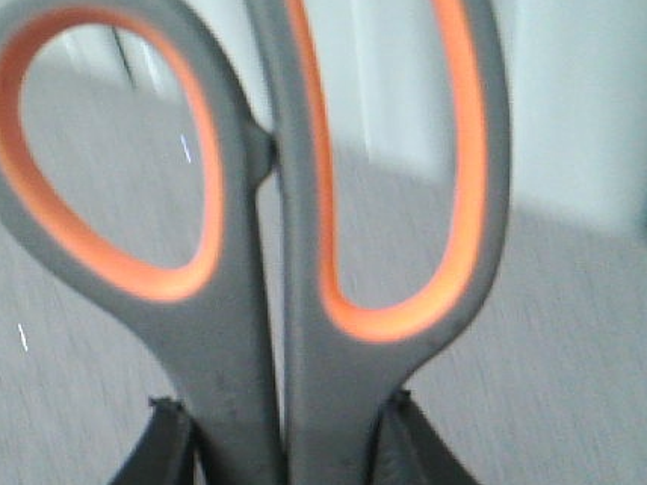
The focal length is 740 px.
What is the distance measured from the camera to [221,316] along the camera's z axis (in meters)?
0.107

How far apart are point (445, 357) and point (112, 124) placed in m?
0.412

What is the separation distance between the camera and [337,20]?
0.539m

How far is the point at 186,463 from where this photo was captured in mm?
92

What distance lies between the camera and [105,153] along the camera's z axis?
0.677 metres

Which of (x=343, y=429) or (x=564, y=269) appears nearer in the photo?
(x=343, y=429)

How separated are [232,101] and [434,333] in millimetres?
45

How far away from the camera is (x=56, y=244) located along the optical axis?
0.101 m

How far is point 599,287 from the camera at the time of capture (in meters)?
0.494

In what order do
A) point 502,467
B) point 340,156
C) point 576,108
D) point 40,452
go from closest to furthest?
point 502,467
point 40,452
point 576,108
point 340,156

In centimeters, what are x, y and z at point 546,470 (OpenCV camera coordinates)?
(12.0, 12.4, 40.6)

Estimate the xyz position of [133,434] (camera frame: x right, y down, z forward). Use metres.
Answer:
(-0.117, 0.118, 0.450)

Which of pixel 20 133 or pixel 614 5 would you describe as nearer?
pixel 20 133

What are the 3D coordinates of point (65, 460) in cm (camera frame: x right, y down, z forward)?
(-15.6, 13.1, 44.0)

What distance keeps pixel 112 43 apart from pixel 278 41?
664 mm

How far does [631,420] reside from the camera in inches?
16.64

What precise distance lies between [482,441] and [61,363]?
28.1 cm

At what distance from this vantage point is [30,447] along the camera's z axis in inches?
17.67

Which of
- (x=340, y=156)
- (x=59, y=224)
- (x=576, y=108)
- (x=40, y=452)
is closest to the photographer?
(x=59, y=224)

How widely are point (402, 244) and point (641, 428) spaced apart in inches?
7.89

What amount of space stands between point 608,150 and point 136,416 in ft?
1.176

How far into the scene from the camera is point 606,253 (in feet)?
1.687

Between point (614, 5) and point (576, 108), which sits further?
point (576, 108)
